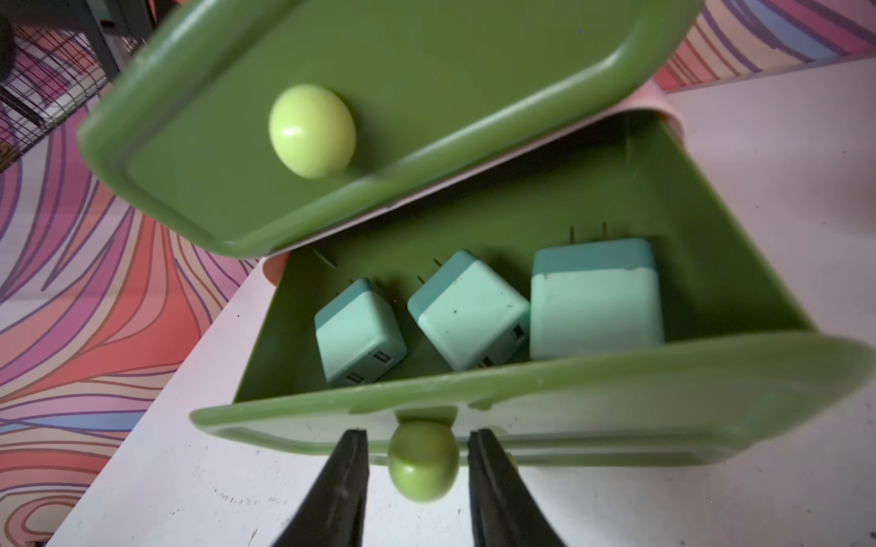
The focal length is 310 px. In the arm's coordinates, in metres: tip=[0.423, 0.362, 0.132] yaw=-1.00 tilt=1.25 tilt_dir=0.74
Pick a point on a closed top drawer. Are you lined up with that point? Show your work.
Closed top drawer: pixel (427, 95)
Spot straight below the gripper: (523, 506)
Gap right in the image ≈ 0.033 m (as if seen from straight overhead; perspective puts the point's pixel left of the landing spot)
Gap up in the image ≈ 0.066 m
Image right, in the arm's axes = (cos(yaw), sin(yaw)) = (cos(-1.00), sin(-1.00)) = (0.540, -0.841)
Image up, in the arm's axes = (-sin(yaw), cos(yaw)) = (0.841, 0.540)
Move = gap right * image right + gap up * image up = 0.033 * (0.540, -0.841) + 0.066 * (0.841, 0.540) = (0.073, 0.008) m
Target = tip + move = (0.423, 0.362) + (0.073, 0.008) = (0.496, 0.370) m
Distance to move = sqrt(0.073^2 + 0.008^2) = 0.073 m
Lined up (within 0.02 m)? 0.073 >= 0.02, so no
